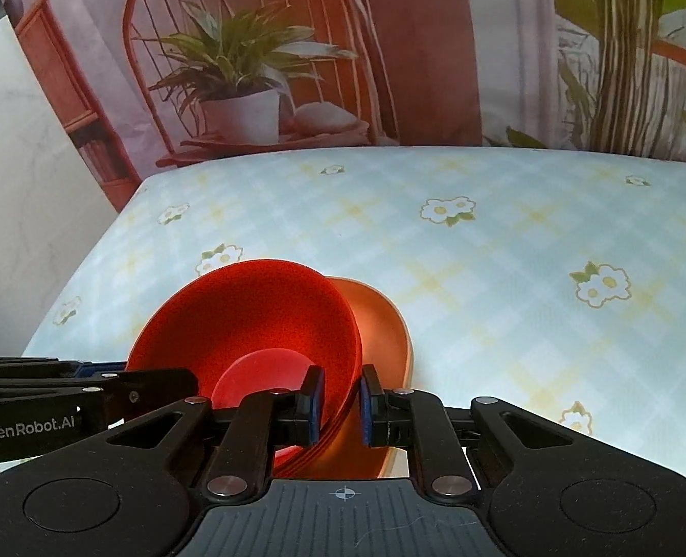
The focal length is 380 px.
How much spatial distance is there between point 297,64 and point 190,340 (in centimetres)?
38.8

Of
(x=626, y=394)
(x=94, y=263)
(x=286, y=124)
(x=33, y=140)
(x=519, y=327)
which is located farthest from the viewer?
(x=33, y=140)

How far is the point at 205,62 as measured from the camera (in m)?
0.451

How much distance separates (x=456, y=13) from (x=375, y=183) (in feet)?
0.698

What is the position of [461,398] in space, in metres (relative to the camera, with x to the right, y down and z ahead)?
(0.064, 0.065, 0.193)

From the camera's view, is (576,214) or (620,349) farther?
(576,214)

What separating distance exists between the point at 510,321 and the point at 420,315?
0.189 feet

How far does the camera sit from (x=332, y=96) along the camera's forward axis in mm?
451

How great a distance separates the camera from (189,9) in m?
0.386

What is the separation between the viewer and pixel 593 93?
12.49 inches

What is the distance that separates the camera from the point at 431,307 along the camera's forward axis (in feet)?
0.784

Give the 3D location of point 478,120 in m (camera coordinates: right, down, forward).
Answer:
(0.163, -0.190, 0.411)

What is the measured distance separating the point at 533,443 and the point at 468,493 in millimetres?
27

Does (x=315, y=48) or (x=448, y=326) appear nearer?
(x=448, y=326)

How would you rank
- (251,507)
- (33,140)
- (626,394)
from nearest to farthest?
(251,507), (626,394), (33,140)

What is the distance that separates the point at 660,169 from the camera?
27.4cm

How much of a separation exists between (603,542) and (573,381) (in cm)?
17.0

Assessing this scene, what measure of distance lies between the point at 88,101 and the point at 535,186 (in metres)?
0.759

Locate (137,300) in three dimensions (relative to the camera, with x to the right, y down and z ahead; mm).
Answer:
(-192, 20, 319)

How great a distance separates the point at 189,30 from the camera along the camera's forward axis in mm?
413

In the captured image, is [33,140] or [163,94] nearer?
[163,94]

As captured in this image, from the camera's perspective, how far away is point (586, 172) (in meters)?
0.294

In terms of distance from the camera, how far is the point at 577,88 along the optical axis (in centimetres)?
32.3
